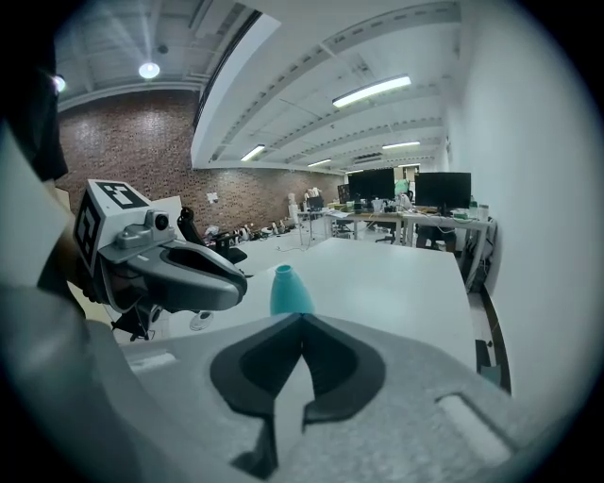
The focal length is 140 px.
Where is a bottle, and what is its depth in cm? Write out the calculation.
Pixel: (291, 291)
Endpoints: (271, 290), (306, 288)
Apparent size = sqrt((306 - 271)**2 + (290 - 288)**2) = 35 px
Actual size ~ 5.0 cm
Distance from the camera = focal length * actual size / apparent size = 140 * 5.0 / 35 = 20.0 cm
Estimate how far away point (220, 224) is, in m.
4.156
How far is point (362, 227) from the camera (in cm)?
392.8
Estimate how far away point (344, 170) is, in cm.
588.4
